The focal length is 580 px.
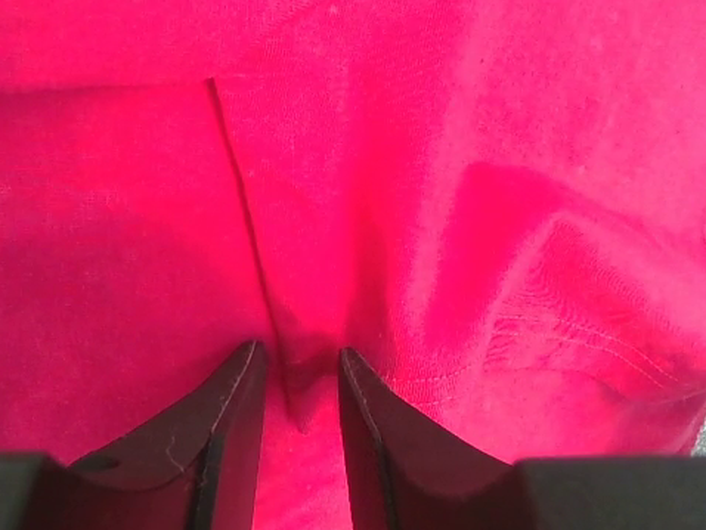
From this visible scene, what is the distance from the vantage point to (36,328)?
116 millimetres

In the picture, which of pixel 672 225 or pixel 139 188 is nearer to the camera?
pixel 139 188

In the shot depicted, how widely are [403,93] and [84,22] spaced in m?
0.071

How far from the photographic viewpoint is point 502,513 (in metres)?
0.038

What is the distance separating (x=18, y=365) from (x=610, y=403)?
213 millimetres

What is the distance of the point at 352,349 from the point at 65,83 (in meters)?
0.083

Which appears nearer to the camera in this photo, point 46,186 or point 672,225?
point 46,186

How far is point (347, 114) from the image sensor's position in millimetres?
136

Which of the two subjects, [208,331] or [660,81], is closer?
[208,331]

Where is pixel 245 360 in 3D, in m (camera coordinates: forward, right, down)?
(0.127, -0.024, 0.021)

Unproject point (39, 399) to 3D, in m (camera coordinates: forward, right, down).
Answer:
(0.121, -0.070, 0.030)

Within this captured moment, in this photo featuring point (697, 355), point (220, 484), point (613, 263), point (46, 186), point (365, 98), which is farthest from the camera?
point (697, 355)

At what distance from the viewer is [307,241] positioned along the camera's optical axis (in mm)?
140

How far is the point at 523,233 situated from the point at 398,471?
0.096 metres

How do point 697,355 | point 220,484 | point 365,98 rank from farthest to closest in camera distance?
point 697,355
point 365,98
point 220,484

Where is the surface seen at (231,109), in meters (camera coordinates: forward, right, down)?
(0.122, -0.026, -0.033)

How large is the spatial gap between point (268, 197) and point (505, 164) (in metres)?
0.072

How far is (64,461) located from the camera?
128 millimetres

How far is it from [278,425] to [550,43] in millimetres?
128

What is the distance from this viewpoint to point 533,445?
224mm

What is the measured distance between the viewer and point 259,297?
14.2cm

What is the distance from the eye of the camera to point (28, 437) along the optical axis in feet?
0.402

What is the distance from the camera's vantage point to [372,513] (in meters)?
0.078
